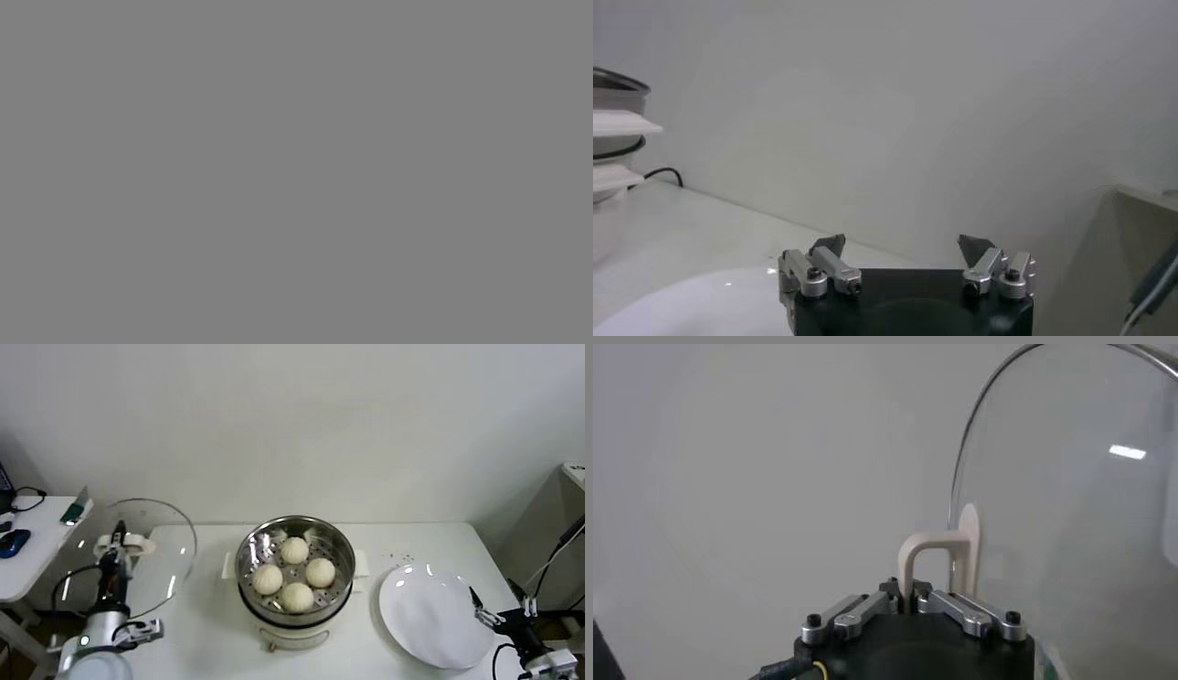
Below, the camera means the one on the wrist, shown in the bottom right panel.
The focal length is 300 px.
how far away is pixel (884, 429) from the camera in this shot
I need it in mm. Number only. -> 541
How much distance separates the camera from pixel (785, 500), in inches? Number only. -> 24.6
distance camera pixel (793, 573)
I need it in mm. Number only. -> 679
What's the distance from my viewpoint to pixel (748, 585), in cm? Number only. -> 70.8
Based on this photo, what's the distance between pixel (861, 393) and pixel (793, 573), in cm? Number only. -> 41.1
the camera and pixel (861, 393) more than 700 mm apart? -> no
